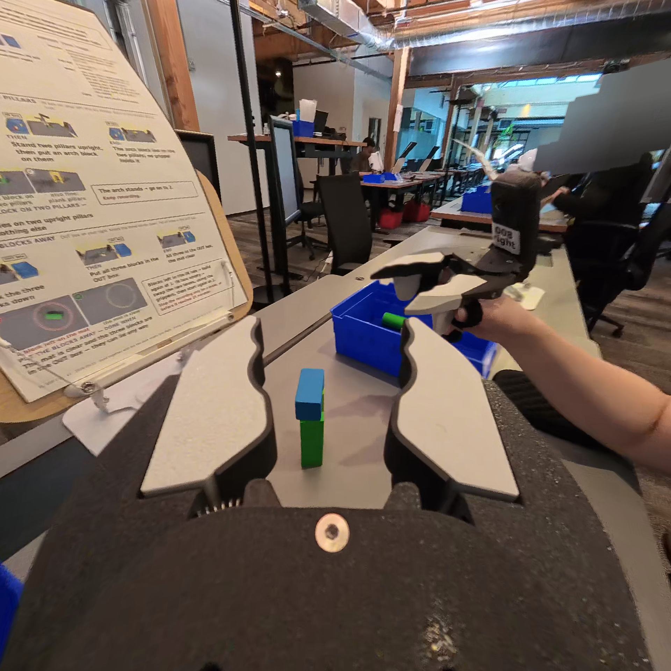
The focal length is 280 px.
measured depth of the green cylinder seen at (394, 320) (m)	0.666
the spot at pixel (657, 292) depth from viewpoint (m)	2.746
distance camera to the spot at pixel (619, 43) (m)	4.032
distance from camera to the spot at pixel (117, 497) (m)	0.058
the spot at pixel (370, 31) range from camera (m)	4.509
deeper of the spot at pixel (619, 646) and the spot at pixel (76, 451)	spot at pixel (76, 451)
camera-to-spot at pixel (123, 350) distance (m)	0.333
